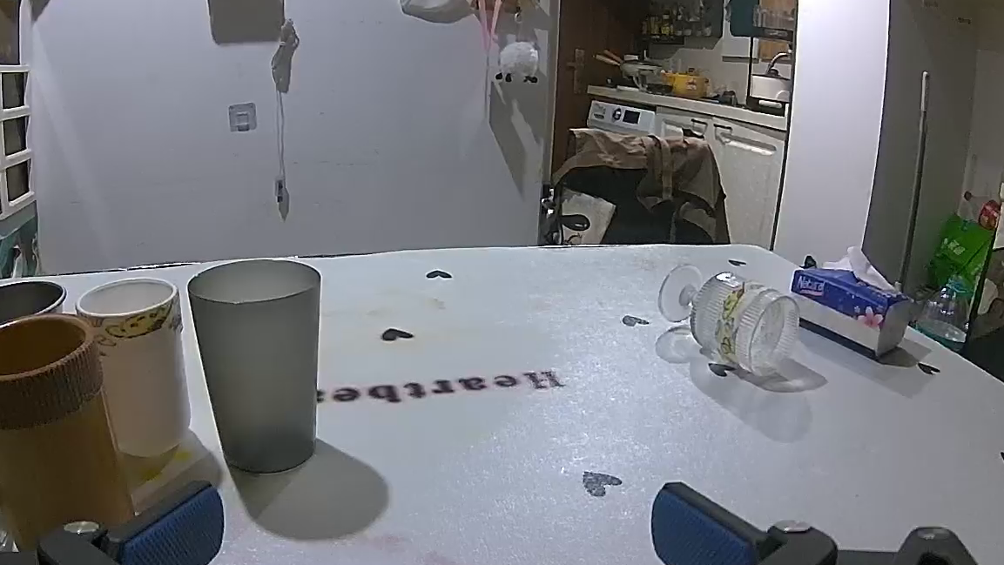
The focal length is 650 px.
What is the longest measurement of the grey tumbler at 261,363?
A: 43.8 cm B: 19.3 cm C: 29.1 cm D: 12.8 cm
-> D
how far apart the bamboo cup at 39,424 and the white cup at 139,363
A: 11.5 cm B: 25.1 cm C: 54.8 cm
-> A
Not the length, the width: how wide is the grey tumbler at 261,363?
A: 3.4 cm B: 6.7 cm C: 4.7 cm
-> B
Which object lies further away from the lens, the bamboo cup at 39,424 or the white cup at 139,363?
A: the bamboo cup B: the white cup
-> B
